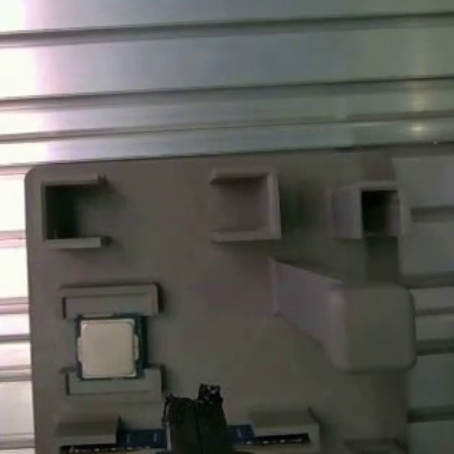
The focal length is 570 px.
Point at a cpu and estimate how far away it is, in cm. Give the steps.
Pixel: (107, 346)
Edges: (76, 348), (144, 346)
Size in the image = √((144 - 76)² + (348 - 346)²) = 68 px
Physical size ≈ 3.8 cm
Distance from the camera = focal length · physical size / size in the image = 570 · 3.8 / 68 = 31.9 cm
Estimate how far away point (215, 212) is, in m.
0.34
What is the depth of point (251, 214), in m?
0.33
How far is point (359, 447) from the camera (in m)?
0.33
